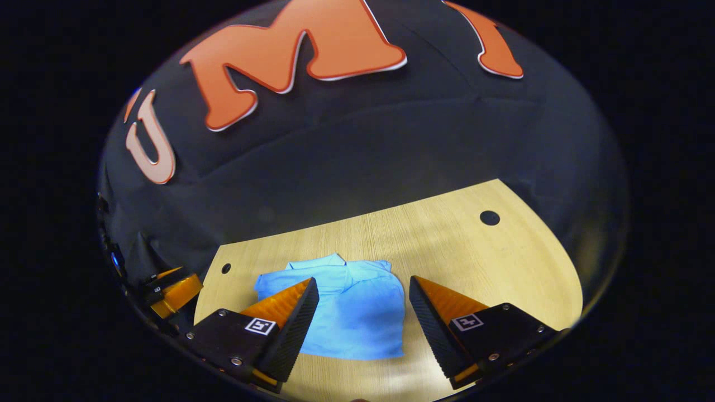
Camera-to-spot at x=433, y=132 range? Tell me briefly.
Its depth is about 11.5 in.

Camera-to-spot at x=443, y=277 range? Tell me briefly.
Its depth is about 10.9 in.

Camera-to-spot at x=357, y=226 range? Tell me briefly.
Its depth is about 18.1 in.

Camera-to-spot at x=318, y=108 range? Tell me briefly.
Its depth is about 9.4 in.

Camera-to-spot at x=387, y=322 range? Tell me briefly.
Its depth is about 9.4 in.

